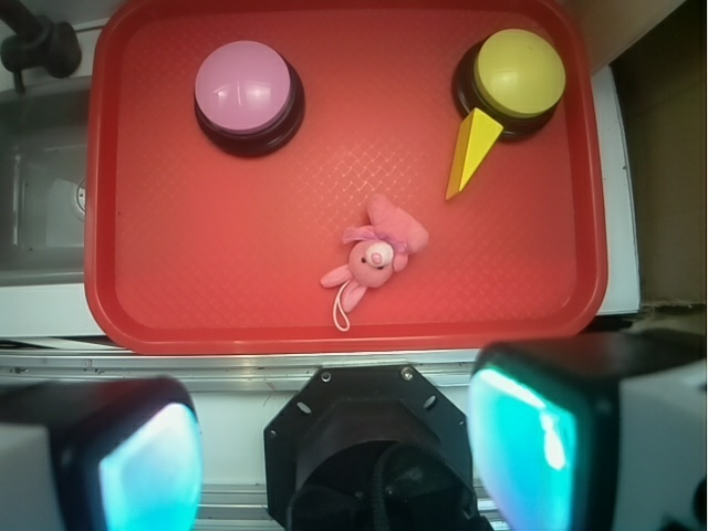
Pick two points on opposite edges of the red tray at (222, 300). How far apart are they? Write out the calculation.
Real span ≈ 40.5 cm
Edge pixels: (87, 177), (600, 177)
Apparent span = 600 - 87 = 513 px
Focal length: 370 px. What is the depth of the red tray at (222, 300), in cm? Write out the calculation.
Depth = focal length * real span / apparent span = 370 * 40.5 / 513 = 29.2 cm
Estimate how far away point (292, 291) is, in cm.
28.2
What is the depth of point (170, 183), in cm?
28.4
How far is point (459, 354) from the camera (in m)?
0.27
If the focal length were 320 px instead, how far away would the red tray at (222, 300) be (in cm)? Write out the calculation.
Depth = focal length * real span / apparent span = 320 * 40.5 / 513 = 25.3 cm
